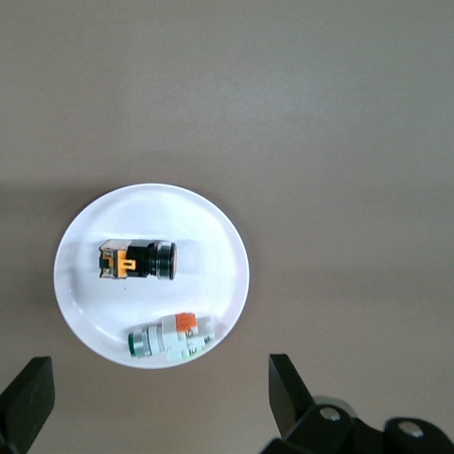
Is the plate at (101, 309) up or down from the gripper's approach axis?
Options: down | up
down
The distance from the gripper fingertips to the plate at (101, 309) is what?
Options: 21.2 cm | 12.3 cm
21.2 cm
